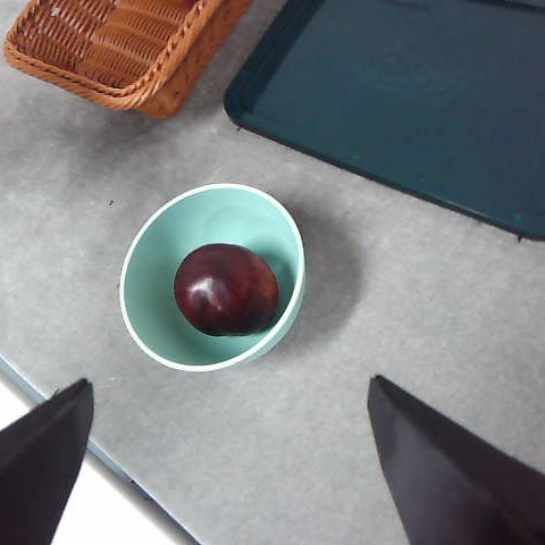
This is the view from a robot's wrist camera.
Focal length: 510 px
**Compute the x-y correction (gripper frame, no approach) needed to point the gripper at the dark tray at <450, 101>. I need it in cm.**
About 14.6 centimetres right and 5.3 centimetres up.

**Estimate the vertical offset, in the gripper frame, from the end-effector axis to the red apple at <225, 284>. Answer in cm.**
Go 4.2 centimetres down.

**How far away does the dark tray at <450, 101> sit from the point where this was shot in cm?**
I'd say 34.3 centimetres.

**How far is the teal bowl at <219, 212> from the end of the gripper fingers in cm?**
23.1 centimetres.

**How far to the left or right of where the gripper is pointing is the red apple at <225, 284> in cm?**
0.4 centimetres left, more or less.

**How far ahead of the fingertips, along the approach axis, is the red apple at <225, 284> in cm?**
Approx. 16.8 centimetres.

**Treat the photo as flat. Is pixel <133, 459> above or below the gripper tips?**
Pixel <133, 459> appears below the gripper tips in the photo.

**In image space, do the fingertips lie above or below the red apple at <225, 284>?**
The fingertips appear below the red apple at <225, 284> in the camera image.

